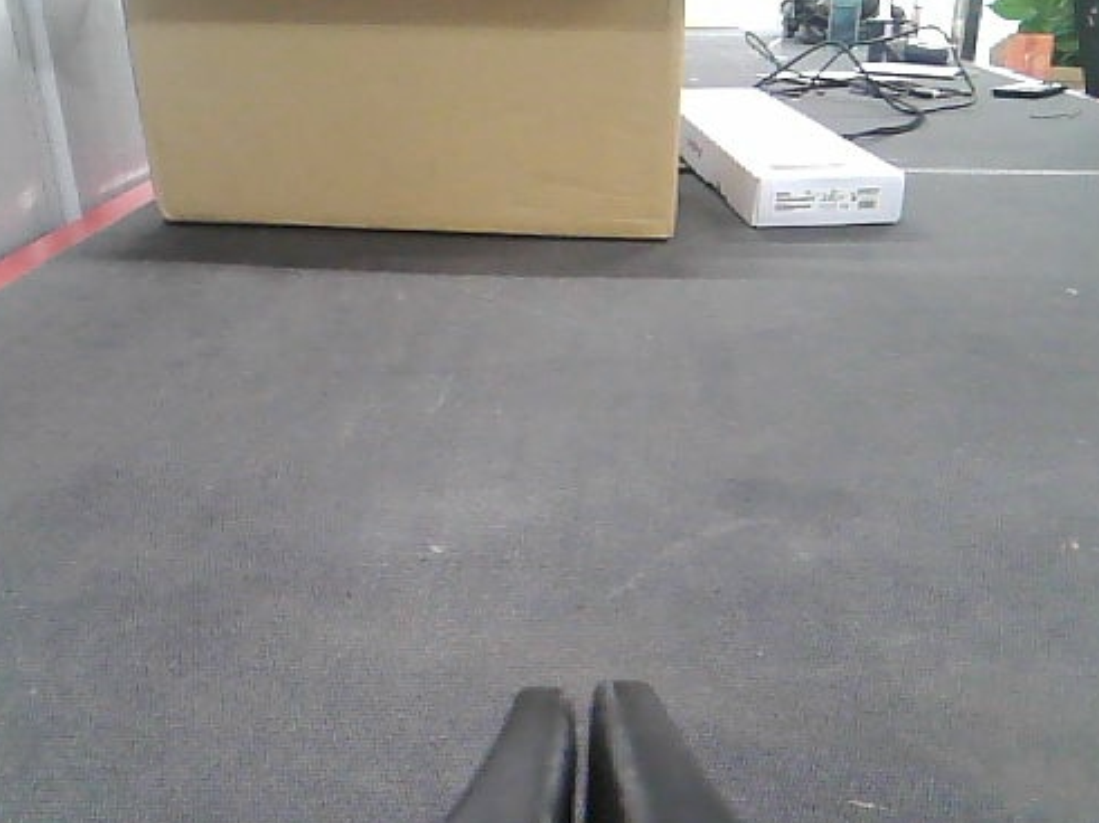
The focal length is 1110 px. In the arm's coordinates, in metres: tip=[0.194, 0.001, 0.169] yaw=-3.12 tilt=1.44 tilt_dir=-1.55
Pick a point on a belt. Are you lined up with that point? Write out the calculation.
Belt: pixel (905, 508)
Spot straight below the gripper: below the picture
Offset right in the picture ≈ 0.156 m
Offset up in the picture ≈ 0.357 m
Picture right, in the arm's axes = (cos(yaw), sin(yaw)) = (cos(-3.12), sin(-3.12)) = (-1.000, -0.022)
Picture up, in the arm's axes = (-sin(yaw), cos(yaw)) = (0.022, -1.000)
Move = offset right * picture right + offset up * picture up = 0.156 * (-1.000, -0.022) + 0.357 * (0.022, -1.000) = (-0.148, -0.360) m
Target = tip + move = (0.194, 0.001) + (-0.148, -0.360) = (0.046, -0.359) m
Length of the move = sqrt((-0.148)^2 + (-0.360)^2) = 0.389 m
Lined up (within 0.02 m)? 0.389 >= 0.02, so no
